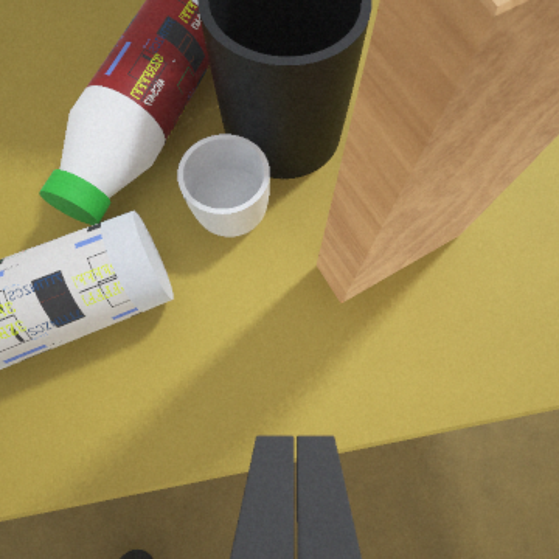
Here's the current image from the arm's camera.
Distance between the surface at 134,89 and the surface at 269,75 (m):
0.081 m
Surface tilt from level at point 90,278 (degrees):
25°
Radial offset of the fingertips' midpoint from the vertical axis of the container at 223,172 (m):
0.131 m
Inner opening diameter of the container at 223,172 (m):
0.041 m
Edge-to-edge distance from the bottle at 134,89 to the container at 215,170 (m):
0.021 m
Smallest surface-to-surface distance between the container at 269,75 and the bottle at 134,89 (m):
0.016 m
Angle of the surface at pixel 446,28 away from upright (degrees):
0°
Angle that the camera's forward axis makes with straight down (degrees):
18°
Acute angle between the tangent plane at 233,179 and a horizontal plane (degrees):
0°
